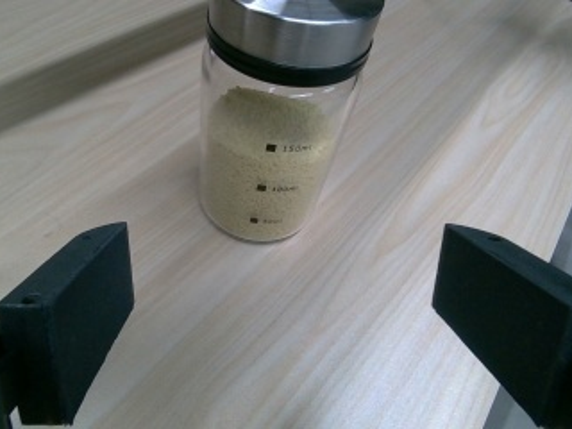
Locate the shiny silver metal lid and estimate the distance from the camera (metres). <290, 27>, 0.150 meters
